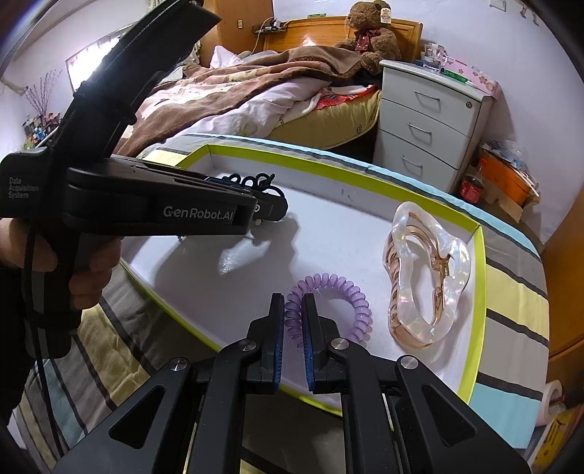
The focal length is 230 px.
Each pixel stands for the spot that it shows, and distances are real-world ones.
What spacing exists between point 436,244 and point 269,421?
145 mm

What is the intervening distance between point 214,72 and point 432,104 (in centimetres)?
123.1

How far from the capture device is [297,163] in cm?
18.6

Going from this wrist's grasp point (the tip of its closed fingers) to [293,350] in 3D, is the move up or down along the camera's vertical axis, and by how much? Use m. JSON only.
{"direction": "down", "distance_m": 0.024}

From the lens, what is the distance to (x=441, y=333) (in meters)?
0.09

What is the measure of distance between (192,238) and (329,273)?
113 millimetres

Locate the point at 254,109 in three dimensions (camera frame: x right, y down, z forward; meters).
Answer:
(-0.096, -0.363, 0.518)

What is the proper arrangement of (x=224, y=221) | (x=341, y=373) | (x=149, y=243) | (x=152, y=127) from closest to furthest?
1. (x=341, y=373)
2. (x=224, y=221)
3. (x=149, y=243)
4. (x=152, y=127)

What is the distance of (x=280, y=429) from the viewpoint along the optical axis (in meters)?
0.09

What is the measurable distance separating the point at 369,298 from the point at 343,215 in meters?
0.07

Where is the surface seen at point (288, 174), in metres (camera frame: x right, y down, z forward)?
(-0.002, -0.064, 0.198)

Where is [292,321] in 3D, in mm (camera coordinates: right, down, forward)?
(1, 43, 122)

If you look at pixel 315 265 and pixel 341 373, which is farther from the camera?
pixel 315 265

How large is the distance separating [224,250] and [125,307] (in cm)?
9.9

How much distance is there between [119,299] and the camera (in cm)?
14.5

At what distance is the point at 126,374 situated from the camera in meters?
0.11

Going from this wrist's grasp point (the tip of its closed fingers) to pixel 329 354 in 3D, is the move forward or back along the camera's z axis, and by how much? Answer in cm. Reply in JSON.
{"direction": "back", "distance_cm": 5.5}

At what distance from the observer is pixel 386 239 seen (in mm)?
164

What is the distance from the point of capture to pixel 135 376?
108 mm

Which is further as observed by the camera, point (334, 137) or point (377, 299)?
point (334, 137)

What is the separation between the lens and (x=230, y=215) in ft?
0.31

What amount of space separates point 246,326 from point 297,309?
0.111 feet

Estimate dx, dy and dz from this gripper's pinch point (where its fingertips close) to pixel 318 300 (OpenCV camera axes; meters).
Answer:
(0.016, -0.001, 0.007)

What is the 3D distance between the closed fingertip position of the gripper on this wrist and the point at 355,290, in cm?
4.0

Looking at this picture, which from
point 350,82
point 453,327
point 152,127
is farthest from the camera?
point 350,82

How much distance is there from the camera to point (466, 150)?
0.54m

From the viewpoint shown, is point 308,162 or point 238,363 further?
point 308,162
